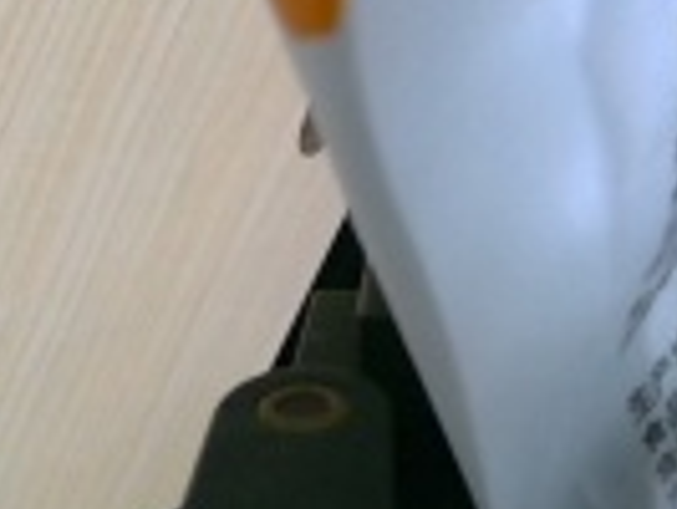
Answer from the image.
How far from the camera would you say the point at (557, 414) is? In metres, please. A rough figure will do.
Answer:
0.07 m
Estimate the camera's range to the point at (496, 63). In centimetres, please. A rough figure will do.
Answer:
6 cm
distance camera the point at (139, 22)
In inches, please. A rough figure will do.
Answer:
13 in
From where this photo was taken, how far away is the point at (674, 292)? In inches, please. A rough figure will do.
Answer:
3 in
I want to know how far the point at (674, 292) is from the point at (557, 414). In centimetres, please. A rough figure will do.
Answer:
1 cm
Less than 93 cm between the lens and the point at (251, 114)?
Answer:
yep
